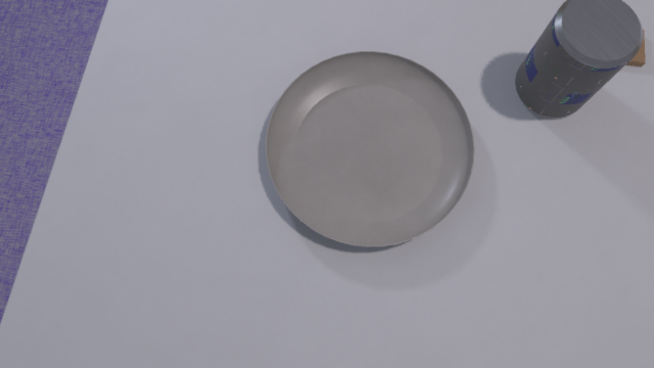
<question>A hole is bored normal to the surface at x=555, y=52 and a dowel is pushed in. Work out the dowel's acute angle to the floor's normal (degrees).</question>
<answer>90</answer>
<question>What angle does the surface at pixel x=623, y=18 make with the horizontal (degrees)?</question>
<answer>0</answer>
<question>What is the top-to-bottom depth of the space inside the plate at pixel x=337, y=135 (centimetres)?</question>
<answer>2</answer>
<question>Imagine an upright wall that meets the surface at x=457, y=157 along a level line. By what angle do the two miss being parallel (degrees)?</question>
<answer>63</answer>
